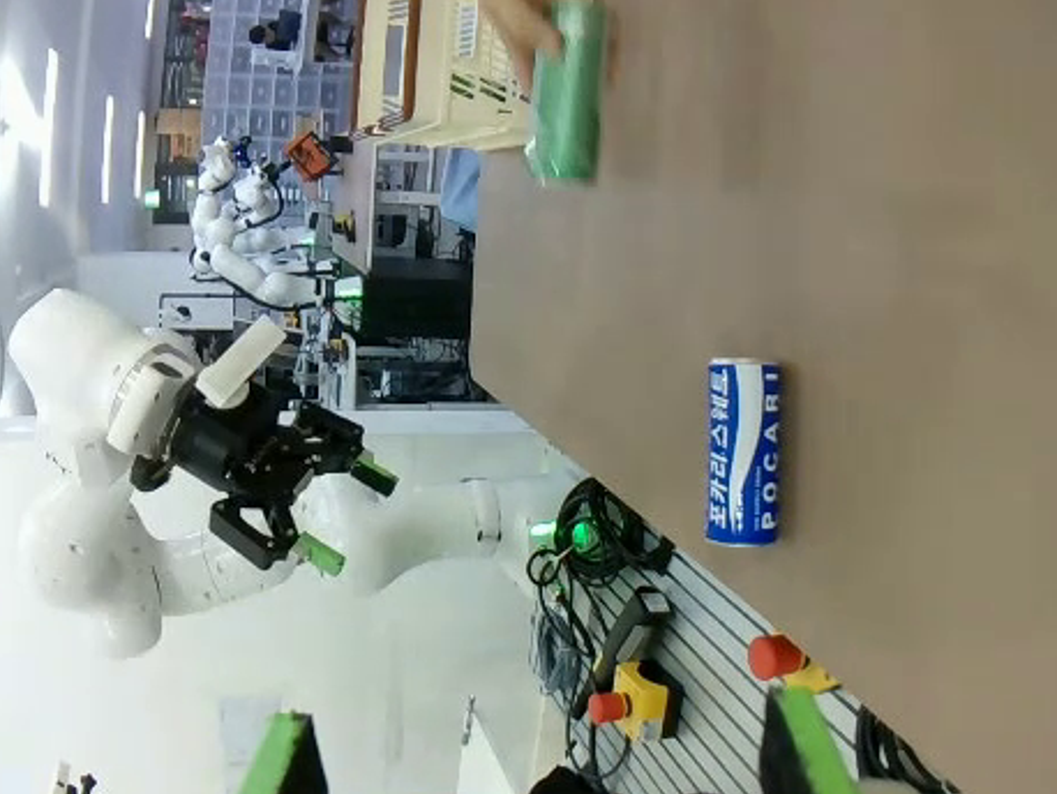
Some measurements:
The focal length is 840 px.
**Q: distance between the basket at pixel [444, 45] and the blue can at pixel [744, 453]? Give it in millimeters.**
525

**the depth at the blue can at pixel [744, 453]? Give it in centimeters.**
56.6

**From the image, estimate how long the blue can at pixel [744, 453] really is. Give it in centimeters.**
13.0

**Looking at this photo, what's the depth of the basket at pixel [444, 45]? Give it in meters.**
0.788

